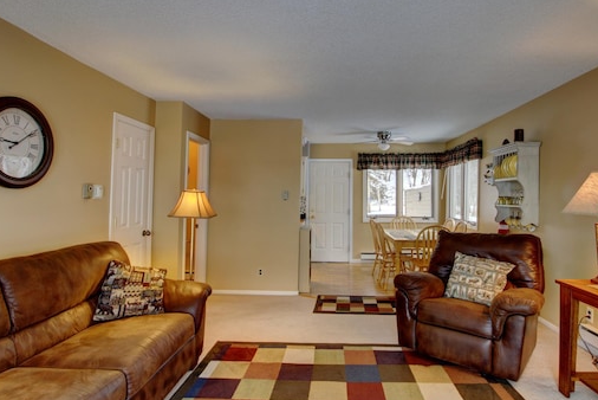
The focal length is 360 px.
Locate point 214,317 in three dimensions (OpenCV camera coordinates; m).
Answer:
(-0.84, 1.19, 3.78)

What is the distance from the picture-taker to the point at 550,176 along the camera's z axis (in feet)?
10.9

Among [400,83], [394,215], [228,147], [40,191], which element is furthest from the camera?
[394,215]

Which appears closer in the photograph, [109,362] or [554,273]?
[109,362]

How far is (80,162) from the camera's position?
2.98 metres

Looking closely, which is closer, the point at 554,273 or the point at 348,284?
the point at 554,273

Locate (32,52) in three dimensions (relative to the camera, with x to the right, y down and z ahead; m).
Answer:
(-1.73, -0.97, 2.49)

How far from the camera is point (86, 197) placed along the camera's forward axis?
9.99 feet

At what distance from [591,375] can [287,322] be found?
2431mm

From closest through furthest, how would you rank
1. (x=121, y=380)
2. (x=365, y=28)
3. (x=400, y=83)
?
(x=121, y=380) < (x=365, y=28) < (x=400, y=83)

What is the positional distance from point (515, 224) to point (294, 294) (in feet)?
8.88

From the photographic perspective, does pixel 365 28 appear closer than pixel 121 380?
No

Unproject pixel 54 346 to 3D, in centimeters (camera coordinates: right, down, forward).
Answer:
(-135, 81, 215)

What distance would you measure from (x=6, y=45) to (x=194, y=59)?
1087 millimetres

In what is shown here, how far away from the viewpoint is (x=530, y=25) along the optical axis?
79.7 inches

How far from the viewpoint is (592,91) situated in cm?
272

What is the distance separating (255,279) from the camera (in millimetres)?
4739

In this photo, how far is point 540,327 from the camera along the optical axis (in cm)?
336

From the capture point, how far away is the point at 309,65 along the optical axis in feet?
9.25

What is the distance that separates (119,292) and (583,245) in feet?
11.7

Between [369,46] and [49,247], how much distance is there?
2.63 meters

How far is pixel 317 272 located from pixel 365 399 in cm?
383

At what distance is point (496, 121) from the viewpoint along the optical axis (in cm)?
440
